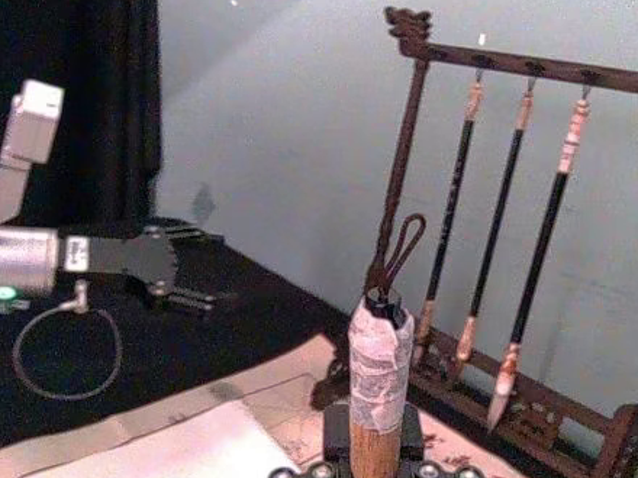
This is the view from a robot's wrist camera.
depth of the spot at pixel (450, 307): 64.4 centimetres.
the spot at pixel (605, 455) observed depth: 39.5 centimetres.
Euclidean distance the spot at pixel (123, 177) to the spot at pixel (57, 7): 30.0 centimetres.
